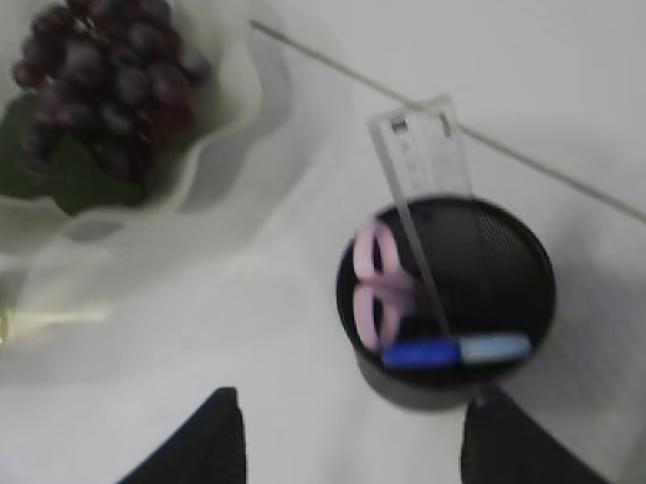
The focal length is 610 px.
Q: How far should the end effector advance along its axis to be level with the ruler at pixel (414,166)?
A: 0.118 meters
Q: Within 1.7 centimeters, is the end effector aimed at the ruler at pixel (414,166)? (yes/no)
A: no
